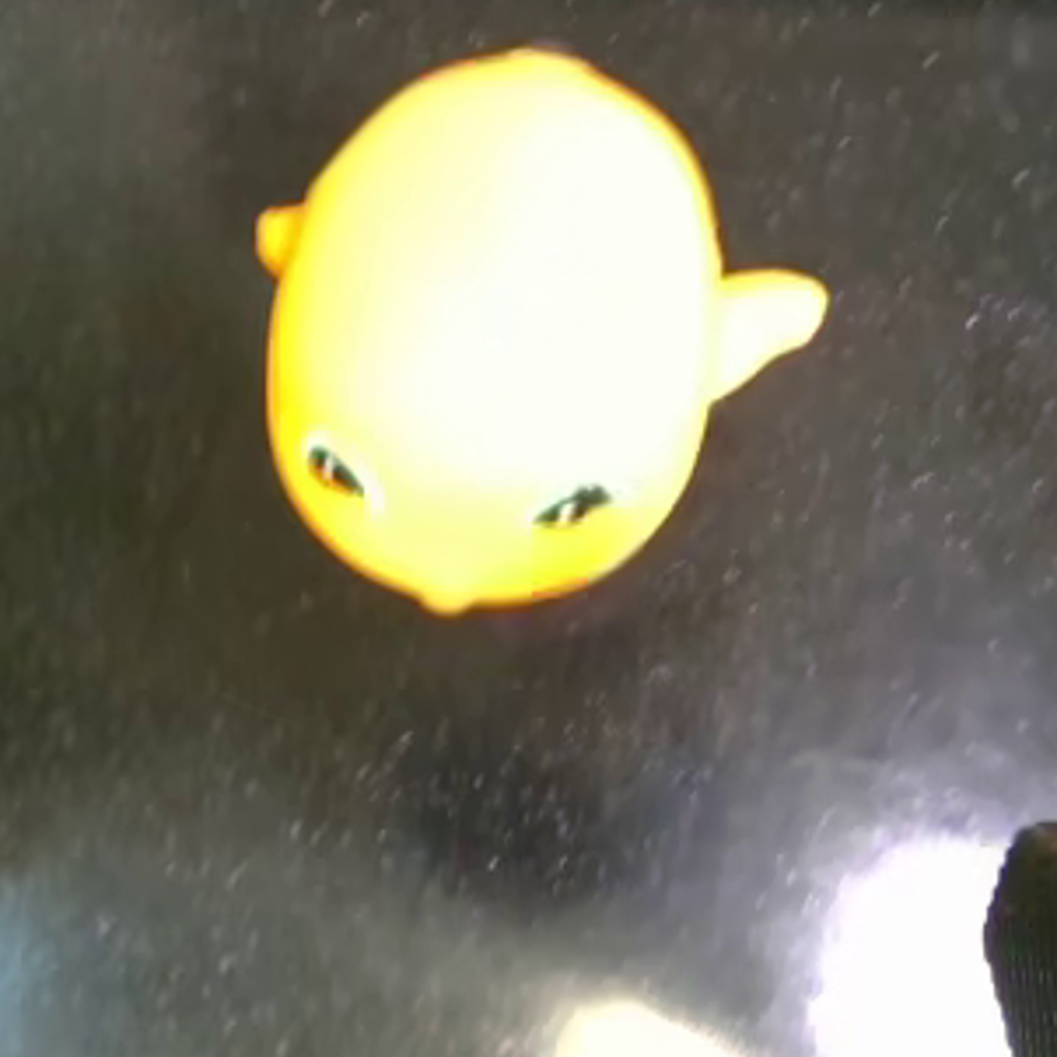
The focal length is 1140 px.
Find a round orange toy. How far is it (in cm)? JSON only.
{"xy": [516, 327], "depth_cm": 12.8}
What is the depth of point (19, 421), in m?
0.282
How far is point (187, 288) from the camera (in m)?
0.280
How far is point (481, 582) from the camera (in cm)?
14.3
